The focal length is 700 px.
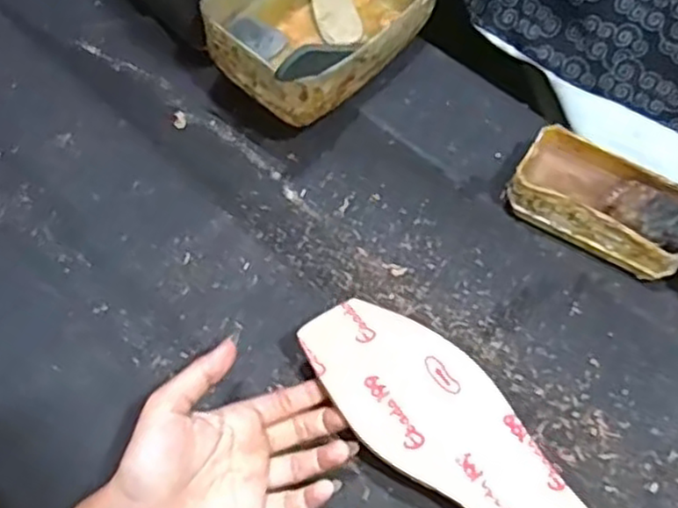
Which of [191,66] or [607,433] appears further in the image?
[191,66]

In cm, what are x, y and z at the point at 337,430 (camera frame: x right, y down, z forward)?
(-0.1, 10.3, 42.6)

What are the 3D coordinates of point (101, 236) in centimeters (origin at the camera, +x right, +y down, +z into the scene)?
(-17.0, -1.3, 50.8)

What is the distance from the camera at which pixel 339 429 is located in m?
0.426

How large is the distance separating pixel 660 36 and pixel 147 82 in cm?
45.0

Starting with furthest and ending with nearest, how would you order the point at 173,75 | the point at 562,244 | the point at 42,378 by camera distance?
the point at 173,75 → the point at 562,244 → the point at 42,378

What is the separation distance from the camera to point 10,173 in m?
0.533

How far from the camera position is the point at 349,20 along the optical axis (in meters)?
0.594

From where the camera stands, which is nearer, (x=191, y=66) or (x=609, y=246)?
(x=609, y=246)

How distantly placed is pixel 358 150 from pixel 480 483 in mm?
276

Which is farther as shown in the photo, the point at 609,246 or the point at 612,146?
the point at 612,146

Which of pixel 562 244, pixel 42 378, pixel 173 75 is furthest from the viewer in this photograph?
pixel 173 75

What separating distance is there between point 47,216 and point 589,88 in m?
0.469

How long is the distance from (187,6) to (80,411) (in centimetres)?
31.4

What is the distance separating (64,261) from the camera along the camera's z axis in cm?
50.2

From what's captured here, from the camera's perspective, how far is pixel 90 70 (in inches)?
24.23

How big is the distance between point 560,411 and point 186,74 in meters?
0.416

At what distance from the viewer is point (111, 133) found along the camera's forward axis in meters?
0.548

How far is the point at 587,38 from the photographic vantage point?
602mm

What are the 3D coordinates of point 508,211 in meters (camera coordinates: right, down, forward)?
(0.127, -0.032, 0.523)

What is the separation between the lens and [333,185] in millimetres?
568

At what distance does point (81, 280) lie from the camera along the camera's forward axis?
49.5cm

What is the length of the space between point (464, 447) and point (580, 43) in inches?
15.15
